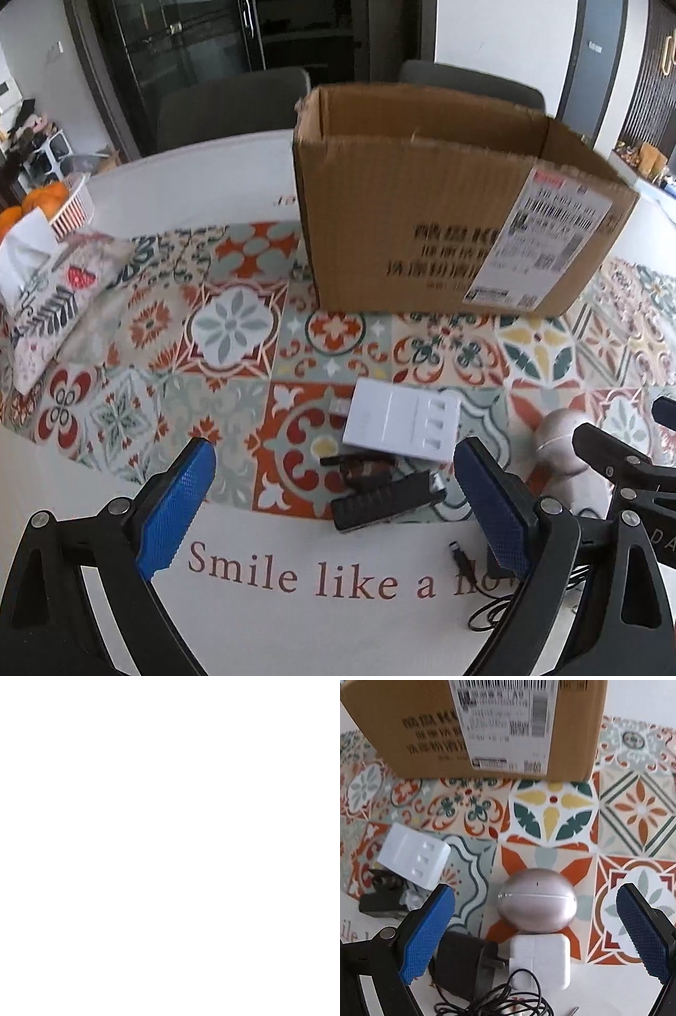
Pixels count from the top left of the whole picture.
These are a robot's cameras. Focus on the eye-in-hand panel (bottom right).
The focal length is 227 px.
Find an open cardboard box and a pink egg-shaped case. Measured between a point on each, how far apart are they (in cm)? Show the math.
Open cardboard box: at (488, 708), depth ≈ 14.7 cm
Pink egg-shaped case: at (535, 900), depth ≈ 15.9 cm
Difference in the image plane ≈ 14.4 cm
Depth difference = 15.9 - 14.7 = 1.2 cm
Straight-line distance = sqrt(difference in the image plane^2 + depth difference^2) = sqrt(14.4^2 + 1.2^2) = 14.4 cm
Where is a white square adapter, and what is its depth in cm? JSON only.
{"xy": [541, 958], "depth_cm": 14.0}
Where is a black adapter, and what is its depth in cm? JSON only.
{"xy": [462, 964], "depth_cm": 13.9}
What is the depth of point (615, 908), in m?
0.177
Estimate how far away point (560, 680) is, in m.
0.121
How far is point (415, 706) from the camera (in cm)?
14.3
